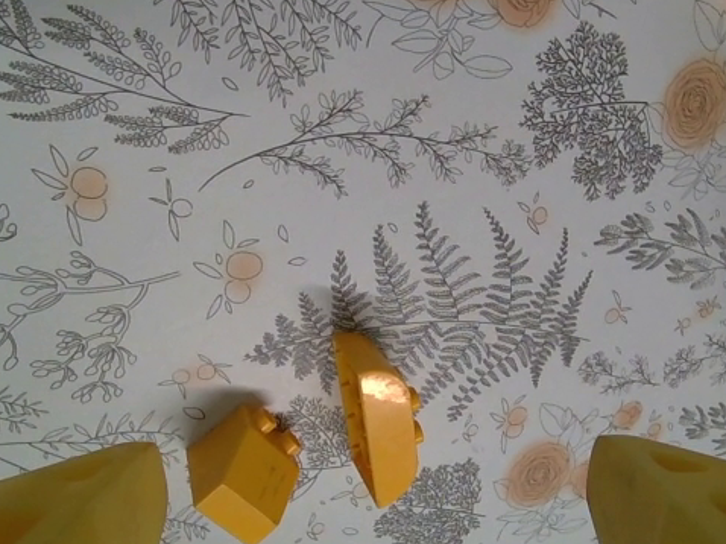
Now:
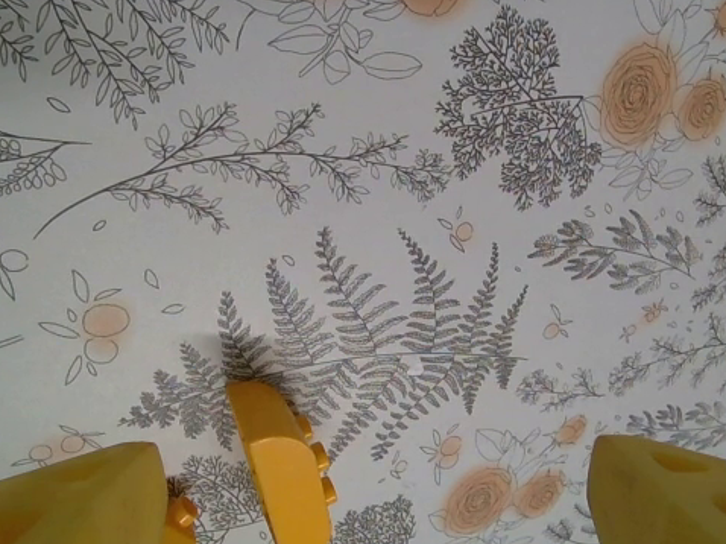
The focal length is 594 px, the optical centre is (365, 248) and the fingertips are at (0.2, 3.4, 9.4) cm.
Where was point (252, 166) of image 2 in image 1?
[371, 144]
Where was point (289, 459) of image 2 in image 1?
[389, 394]
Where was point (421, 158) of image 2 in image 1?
[507, 147]
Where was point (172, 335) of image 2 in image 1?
[294, 284]
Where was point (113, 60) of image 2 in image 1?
[273, 50]
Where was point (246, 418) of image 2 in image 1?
[349, 363]
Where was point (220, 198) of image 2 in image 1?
[343, 169]
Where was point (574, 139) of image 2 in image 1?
[639, 139]
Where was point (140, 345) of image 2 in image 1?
[268, 290]
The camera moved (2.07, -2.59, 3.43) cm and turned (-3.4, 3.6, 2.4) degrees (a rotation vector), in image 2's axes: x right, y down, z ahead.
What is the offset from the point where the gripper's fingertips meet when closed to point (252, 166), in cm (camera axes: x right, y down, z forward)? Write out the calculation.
Same point in image 1: (371, 144)
Lens distortion: small
Without the rotation = (371, 144) rotated by (3.4, -3.6, -2.4) degrees = (328, 108)
Shift in x = 328 - 252 = 76 px
Pixels from centre = 328 - 365 = -37 px
Depth = (focal length * move right - pixels from centre * move ahead) / shift = (594 * 2.07 - (-37) * 3.43) / 76 = (1229.58 - (-126.91)) / 76 = 1356.49 / 76 = 17.8 cm
Right of the camera = (x - centre x) * depth / focal length = (252 - 365) * 17.8 / 594 = -3.4 cm
Down from the camera = (y - centre y) * depth / focal length = (166 - 248) * 17.8 / 594 = -2.5 cm
From the fingertips = (right, down, depth) - fingertips = (-3.4, -2.5, 17.8) - (0.2, 3.4, 9.4) = (-3.6, -5.9, 8.4) cm
Between the fingers? no
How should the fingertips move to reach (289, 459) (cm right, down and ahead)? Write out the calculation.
Same point in image 1: (389, 394)
Lens distortion: small
Without the rotation = (389, 394) rotated by (3.4, -3.6, -2.4) degrees = (357, 357)
Shift in y = 357 - 459 = -102 px
Pixels from centre = 357 - 248 = 109 px
Depth = (focal length * move down - pixels from centre * move ahead) / shift = (594 * (-2.59) - 109 * 3.43) / (-102) = (-1538.46 - 373.87) / (-102) = -1912.33 / (-102) = 18.7 cm
Right of the camera = (x - centre x) * depth / focal length = (289 - 365) * 18.7 / 594 = -2.4 cm
Down from the camera = (y - centre y) * depth / focal length = (459 - 248) * 18.7 / 594 = 6.6 cm
From the fingertips = (right, down, depth) - fingertips = (-2.4, 6.6, 18.7) - (0.2, 3.4, 9.4) = (-2.6, 3.2, 9.3) cm
Between the fingers? no
